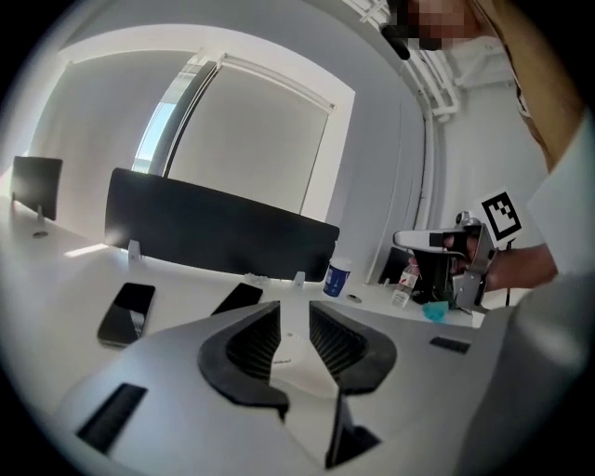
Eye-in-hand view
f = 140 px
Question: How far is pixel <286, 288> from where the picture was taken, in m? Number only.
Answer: 0.451

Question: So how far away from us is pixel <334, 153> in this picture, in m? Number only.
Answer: 0.611

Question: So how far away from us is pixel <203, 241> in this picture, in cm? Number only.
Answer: 35.2

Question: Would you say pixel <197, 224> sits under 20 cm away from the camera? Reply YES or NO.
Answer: NO.

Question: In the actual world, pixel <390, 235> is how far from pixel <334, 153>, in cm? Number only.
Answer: 70.2

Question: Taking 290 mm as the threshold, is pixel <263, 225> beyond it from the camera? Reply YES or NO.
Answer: YES.

